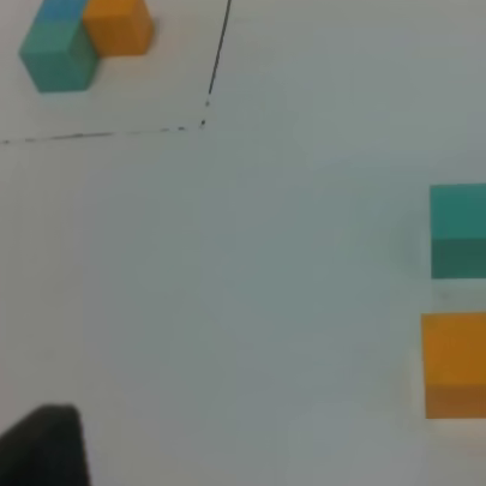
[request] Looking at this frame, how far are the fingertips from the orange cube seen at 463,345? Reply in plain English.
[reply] From the end effector fingertips to the orange cube seen at 463,345 it is 0.244 meters.
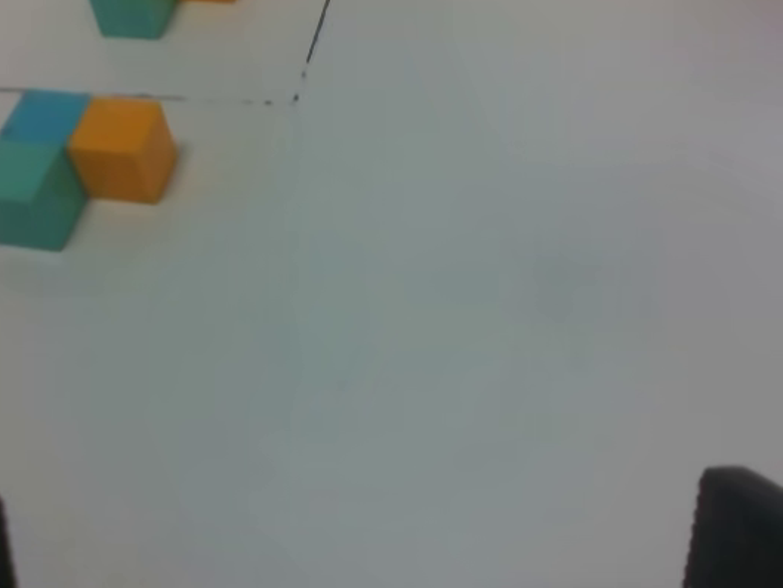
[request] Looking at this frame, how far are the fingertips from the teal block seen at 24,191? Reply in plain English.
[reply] From the end effector fingertips to the teal block seen at 24,191 it is 0.357 meters.
